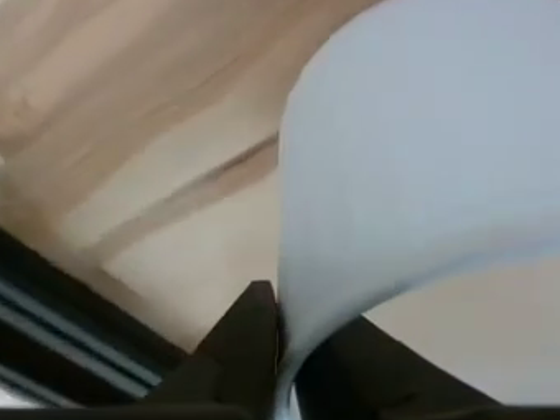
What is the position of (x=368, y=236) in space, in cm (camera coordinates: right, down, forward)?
(1.3, 0.4, 8.2)

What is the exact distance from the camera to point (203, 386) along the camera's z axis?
0.06m

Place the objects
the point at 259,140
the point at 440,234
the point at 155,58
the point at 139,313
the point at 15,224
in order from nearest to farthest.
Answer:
1. the point at 440,234
2. the point at 155,58
3. the point at 259,140
4. the point at 15,224
5. the point at 139,313

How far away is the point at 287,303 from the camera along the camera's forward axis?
0.09m

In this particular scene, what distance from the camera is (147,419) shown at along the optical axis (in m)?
0.03

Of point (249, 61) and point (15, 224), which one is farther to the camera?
point (15, 224)

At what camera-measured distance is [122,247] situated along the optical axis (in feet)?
0.69

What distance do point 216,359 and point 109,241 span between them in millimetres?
151

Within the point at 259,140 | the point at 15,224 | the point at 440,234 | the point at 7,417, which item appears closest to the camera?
the point at 7,417

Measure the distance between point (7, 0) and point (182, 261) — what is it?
4.56 inches

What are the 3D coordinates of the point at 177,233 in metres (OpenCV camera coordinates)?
(-0.041, 0.009, 0.206)

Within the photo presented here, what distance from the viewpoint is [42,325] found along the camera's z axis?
0.22 metres

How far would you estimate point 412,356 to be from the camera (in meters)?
0.07

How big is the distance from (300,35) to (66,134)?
0.08 meters

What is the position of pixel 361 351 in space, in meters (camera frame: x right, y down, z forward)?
(0.011, 0.019, 0.073)

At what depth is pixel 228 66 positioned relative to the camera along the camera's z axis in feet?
0.52

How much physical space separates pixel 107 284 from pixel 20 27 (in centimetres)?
11.7

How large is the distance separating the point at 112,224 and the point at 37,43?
7.6 centimetres

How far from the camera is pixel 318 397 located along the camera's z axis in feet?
0.26

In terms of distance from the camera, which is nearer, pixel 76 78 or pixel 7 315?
pixel 76 78

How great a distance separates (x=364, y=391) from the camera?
6.3 centimetres

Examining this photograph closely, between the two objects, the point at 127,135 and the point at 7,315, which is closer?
the point at 127,135

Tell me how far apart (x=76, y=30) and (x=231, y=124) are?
5.4 cm
